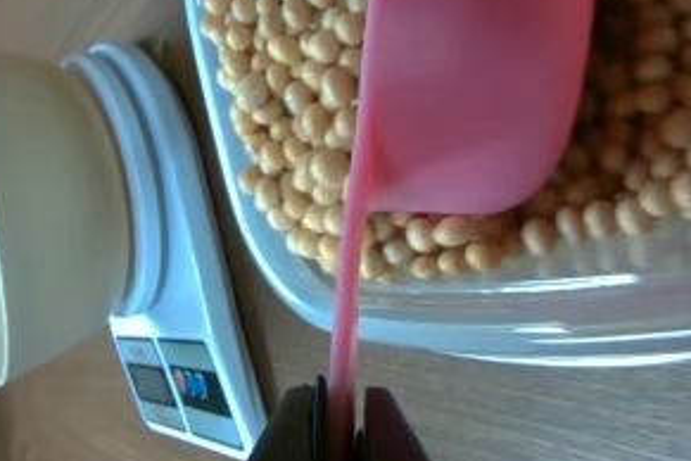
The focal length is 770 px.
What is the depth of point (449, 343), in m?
0.14
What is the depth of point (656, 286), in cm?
10.6
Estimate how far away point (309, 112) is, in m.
0.16
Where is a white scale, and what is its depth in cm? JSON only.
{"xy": [176, 333], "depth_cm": 38.4}
